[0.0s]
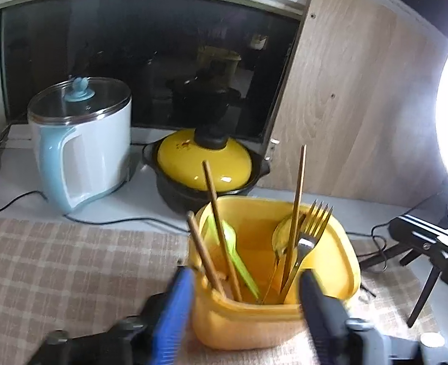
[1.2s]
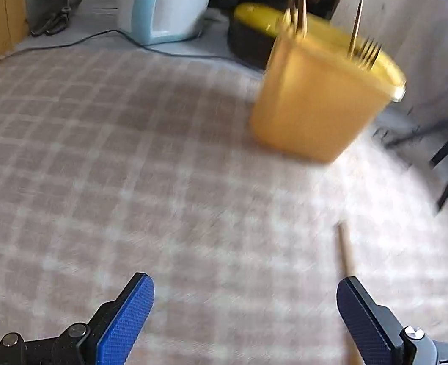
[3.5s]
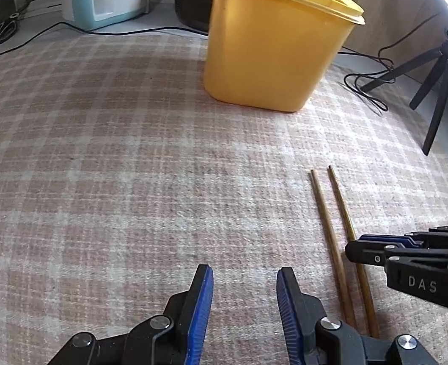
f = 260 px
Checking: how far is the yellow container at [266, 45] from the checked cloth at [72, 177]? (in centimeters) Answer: The vector from the yellow container at [266, 45] to the checked cloth at [72, 177] has a length of 19.8 cm.
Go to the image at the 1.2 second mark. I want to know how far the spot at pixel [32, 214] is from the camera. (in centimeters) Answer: As far as I can tell, the spot at pixel [32, 214] is 18.6 cm from the camera.
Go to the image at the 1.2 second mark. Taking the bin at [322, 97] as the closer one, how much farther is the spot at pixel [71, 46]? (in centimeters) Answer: The difference in camera distance, the spot at pixel [71, 46] minus the bin at [322, 97], is 13.4 cm.
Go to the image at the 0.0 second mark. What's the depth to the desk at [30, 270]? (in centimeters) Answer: The desk at [30, 270] appears at a camera distance of 25.7 cm.
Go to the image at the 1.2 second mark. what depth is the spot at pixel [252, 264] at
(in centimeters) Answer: The spot at pixel [252, 264] appears at a camera distance of 21.1 cm.
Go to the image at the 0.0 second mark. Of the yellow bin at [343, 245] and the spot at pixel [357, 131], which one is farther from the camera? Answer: Of the spot at pixel [357, 131] and the yellow bin at [343, 245], the one sitting further away is the spot at pixel [357, 131].
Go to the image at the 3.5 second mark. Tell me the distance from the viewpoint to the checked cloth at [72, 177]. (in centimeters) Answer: The depth at the checked cloth at [72, 177] is 19.0 cm.
